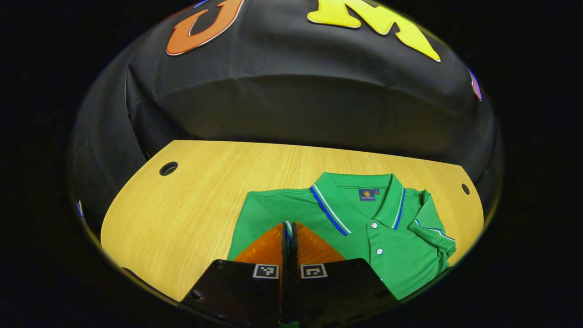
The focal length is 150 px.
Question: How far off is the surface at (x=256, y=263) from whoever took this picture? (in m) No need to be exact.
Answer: Estimated at 0.07 m.

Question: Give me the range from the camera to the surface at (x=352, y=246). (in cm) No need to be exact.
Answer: The depth is 14 cm.

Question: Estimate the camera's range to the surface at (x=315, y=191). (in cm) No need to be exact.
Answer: 21 cm or so.

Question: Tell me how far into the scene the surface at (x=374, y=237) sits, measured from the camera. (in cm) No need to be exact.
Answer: Its depth is about 14 cm.

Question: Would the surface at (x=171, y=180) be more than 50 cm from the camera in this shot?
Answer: No

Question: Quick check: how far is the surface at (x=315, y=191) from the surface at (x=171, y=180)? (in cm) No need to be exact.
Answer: 28 cm or so.

